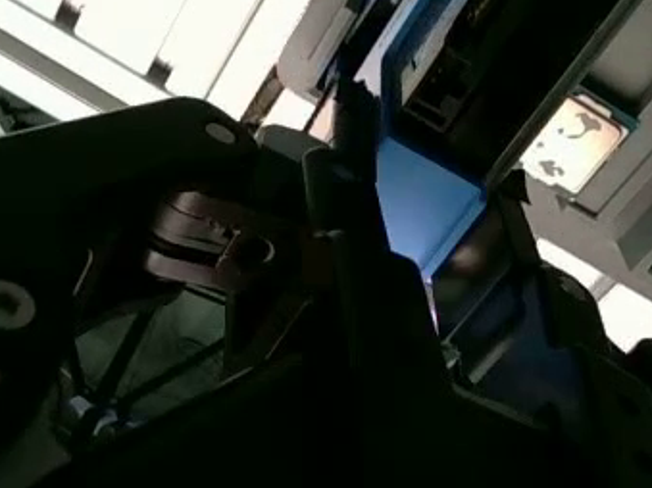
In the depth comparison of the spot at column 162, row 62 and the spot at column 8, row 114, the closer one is the spot at column 162, row 62.
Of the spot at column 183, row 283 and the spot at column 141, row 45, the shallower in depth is the spot at column 183, row 283.
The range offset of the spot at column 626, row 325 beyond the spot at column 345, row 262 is 242mm.
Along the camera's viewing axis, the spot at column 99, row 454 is 67mm out.
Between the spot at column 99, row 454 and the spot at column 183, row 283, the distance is 46mm.
